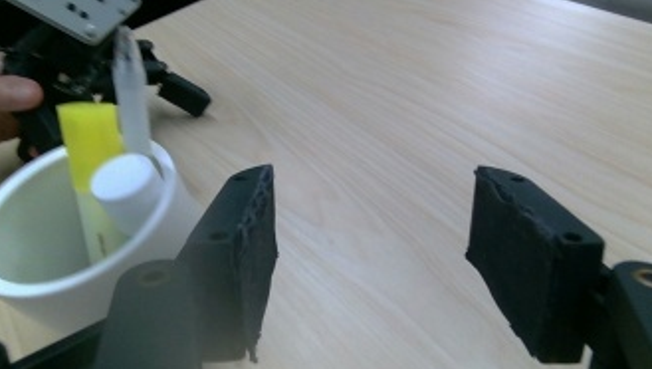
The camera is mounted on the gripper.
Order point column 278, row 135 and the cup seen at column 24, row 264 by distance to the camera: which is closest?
The cup seen at column 24, row 264
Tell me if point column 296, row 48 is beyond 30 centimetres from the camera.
Yep
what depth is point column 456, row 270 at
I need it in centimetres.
25 centimetres
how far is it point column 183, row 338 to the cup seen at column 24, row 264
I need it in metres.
0.19 metres
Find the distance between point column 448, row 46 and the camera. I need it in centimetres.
40 centimetres
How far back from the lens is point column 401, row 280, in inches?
10 inches
